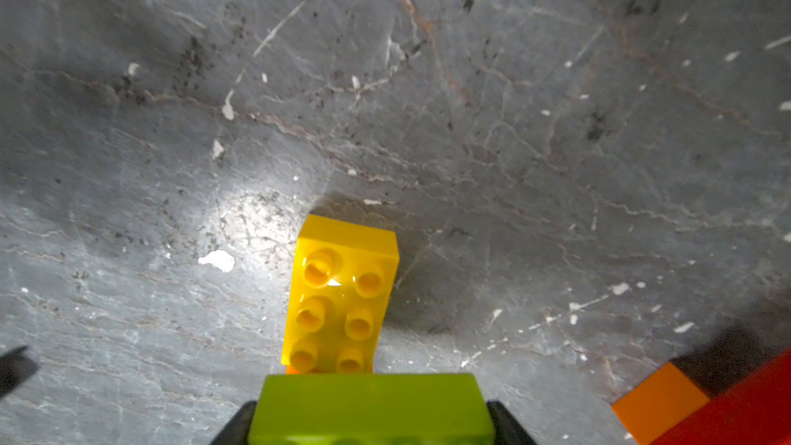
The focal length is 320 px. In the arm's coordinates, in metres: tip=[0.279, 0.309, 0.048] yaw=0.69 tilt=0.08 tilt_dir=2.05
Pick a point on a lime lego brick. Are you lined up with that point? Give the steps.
Lime lego brick: pixel (359, 442)
Spot straight below the gripper: (379, 416)
Offset right in the picture ≈ -0.005 m
Offset up in the picture ≈ 0.003 m
Picture right, in the arm's axes = (cos(yaw), sin(yaw)) = (cos(0.69), sin(0.69)) = (0.771, 0.637)
Picture up, in the arm's axes = (-sin(yaw), cos(yaw)) = (-0.637, 0.771)
Move = offset right · picture right + offset up · picture up = -0.005 · (0.771, 0.637) + 0.003 · (-0.637, 0.771) = (-0.006, -0.001) m
New position = tip + move = (0.279, 0.309) + (-0.006, -0.001) = (0.273, 0.308) m
Length of the move = √((-0.006)² + (-0.001)²) = 0.006 m
Lined up (within 0.02 m)? 0.006 < 0.02, so yes
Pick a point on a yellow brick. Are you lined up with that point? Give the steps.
Yellow brick: pixel (346, 257)
Spot straight below the gripper: (379, 416)
Offset right in the picture ≈ -0.011 m
Offset up in the picture ≈ 0.039 m
Picture right, in the arm's axes = (cos(yaw), sin(yaw)) = (cos(0.69), sin(0.69)) = (0.771, 0.637)
Picture up, in the arm's axes = (-sin(yaw), cos(yaw)) = (-0.637, 0.771)
Move = offset right · picture right + offset up · picture up = -0.011 · (0.771, 0.637) + 0.039 · (-0.637, 0.771) = (-0.033, 0.023) m
New position = tip + move = (0.279, 0.309) + (-0.033, 0.023) = (0.246, 0.332) m
Length of the move = √((-0.033)² + 0.023²) = 0.040 m
Lined up (within 0.02 m)? 0.040 ≥ 0.02, so no
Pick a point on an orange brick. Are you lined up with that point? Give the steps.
Orange brick: pixel (668, 397)
Spot straight below the gripper: (379, 416)
Offset right in the picture ≈ 0.123 m
Offset up in the picture ≈ -0.027 m, after correcting for the viewing angle (in raw pixels, the point is above the landing spot)
Picture right, in the arm's axes = (cos(yaw), sin(yaw)) = (cos(0.69), sin(0.69)) = (0.771, 0.637)
Picture up, in the arm's axes = (-sin(yaw), cos(yaw)) = (-0.637, 0.771)
Move = offset right · picture right + offset up · picture up = 0.123 · (0.771, 0.637) + (-0.027) · (-0.637, 0.771) = (0.112, 0.058) m
New position = tip + move = (0.279, 0.309) + (0.112, 0.058) = (0.391, 0.367) m
Length of the move = √(0.112² + 0.058²) = 0.126 m
Lined up (within 0.02 m)? 0.126 ≥ 0.02, so no
